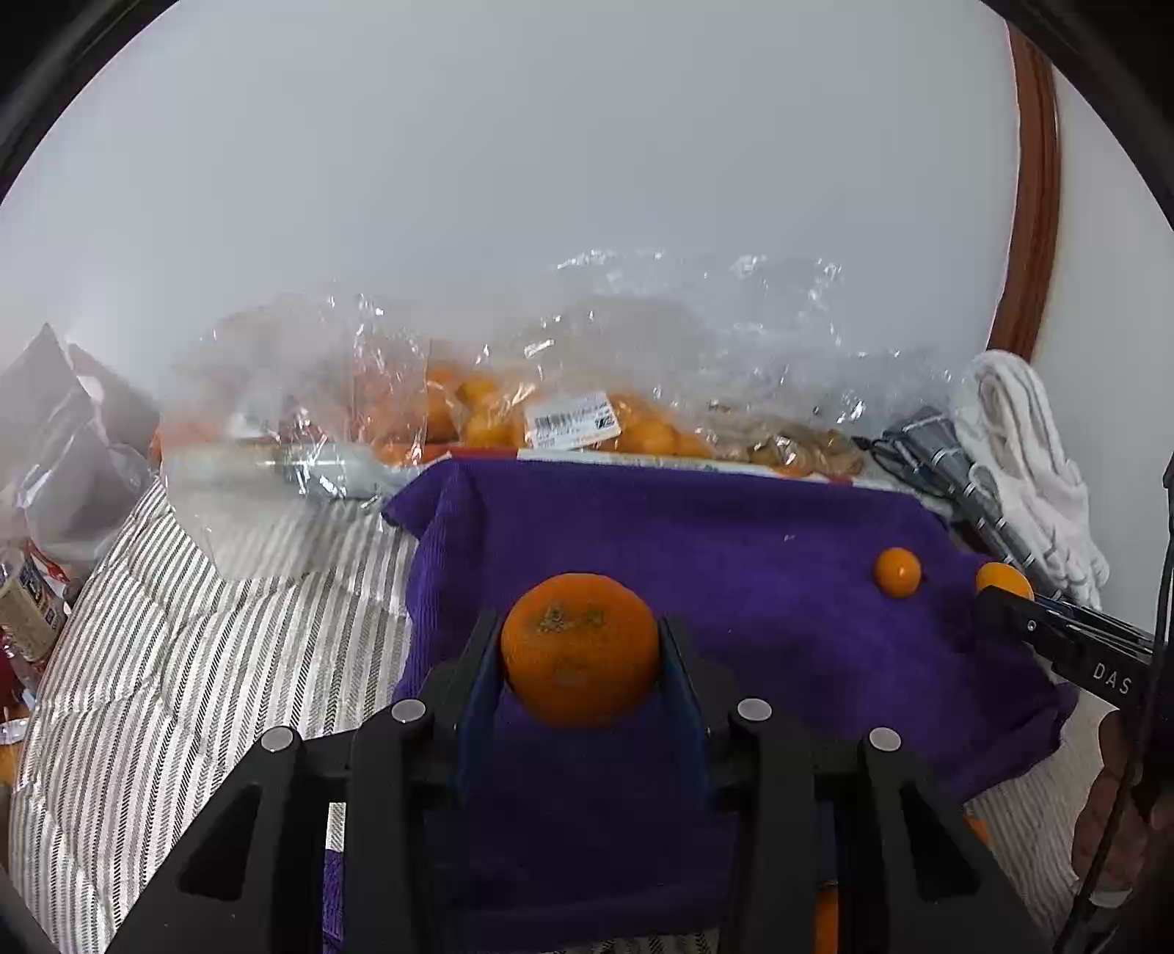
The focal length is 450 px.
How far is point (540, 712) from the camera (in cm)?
10.1
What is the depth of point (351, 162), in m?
0.230
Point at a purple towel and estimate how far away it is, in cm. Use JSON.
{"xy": [585, 836], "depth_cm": 12.1}
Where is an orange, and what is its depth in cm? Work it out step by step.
Pixel: (580, 643)
Edge pixels: (501, 650), (658, 650)
Size in the image = 658 - 501 = 157 px
True size ≈ 3.7 cm
Distance from the camera = focal length · true size / size in the image = 450 · 3.7 / 157 = 10.6 cm
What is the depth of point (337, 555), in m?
0.208
